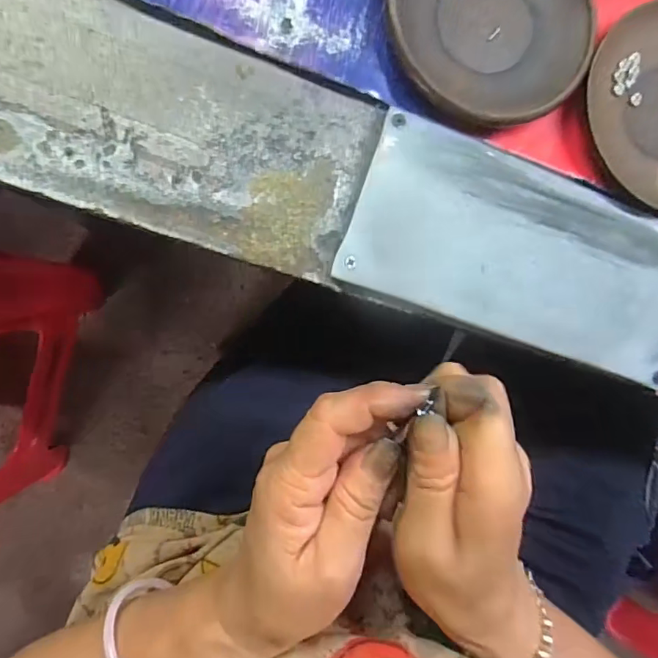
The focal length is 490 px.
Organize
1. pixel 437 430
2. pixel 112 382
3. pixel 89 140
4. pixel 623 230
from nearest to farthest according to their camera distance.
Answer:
1. pixel 437 430
2. pixel 89 140
3. pixel 623 230
4. pixel 112 382

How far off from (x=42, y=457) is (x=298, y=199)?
0.673 m

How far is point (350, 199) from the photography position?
256mm

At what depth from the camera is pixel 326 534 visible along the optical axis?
0.680 feet

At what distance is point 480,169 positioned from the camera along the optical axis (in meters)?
0.261

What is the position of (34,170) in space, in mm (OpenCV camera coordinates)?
(-141, -77, 223)

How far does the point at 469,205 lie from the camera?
0.261 meters

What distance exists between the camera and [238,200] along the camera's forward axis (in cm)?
24.4

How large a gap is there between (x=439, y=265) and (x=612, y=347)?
0.112 metres

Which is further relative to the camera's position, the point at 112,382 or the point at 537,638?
the point at 112,382

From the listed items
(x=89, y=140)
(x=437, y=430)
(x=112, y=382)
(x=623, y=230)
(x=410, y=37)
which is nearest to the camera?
(x=437, y=430)

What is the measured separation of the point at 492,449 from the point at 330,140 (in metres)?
0.169

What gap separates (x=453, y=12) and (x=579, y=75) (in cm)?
7.6

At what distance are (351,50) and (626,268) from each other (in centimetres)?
19.3

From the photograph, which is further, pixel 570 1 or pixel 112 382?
pixel 112 382

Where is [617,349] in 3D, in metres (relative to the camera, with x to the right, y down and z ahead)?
(0.161, 0.009, 0.283)

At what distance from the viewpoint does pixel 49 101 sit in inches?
8.80

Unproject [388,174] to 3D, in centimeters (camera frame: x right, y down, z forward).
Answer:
(3.0, -8.1, 25.1)

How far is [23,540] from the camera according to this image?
0.868 m

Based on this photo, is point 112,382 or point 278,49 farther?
point 112,382

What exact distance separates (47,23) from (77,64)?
2.3 centimetres

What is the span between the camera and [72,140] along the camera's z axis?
0.741ft

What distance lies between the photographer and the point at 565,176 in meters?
0.273
